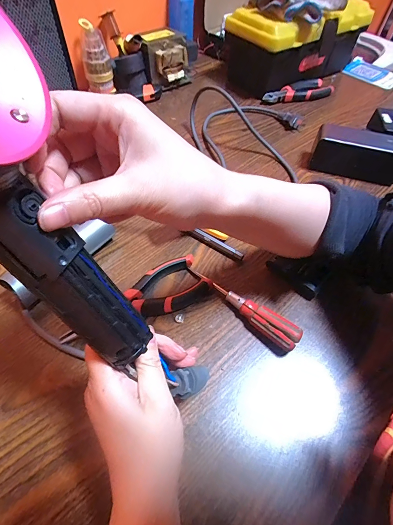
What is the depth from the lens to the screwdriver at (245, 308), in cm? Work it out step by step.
Opposite edges: (187, 267), (295, 347)
Physical size across the line of sight: about 14.3 cm
Size in the image = sqrt((295 - 187)^2 + (347 - 267)^2) = 134 px
Focal length: about 290 px
Distance = focal length * physical size / size in the image = 290 * 14.3 / 134 = 30.9 cm
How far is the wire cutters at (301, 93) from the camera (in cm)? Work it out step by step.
Opposite edges: (261, 99), (334, 88)
Physical size across the line of sight: about 15.2 cm
Size in the image = sqrt((334 - 261)^2 + (99 - 88)^2) = 74 px
Distance = focal length * physical size / size in the image = 290 * 15.2 / 74 = 59.6 cm
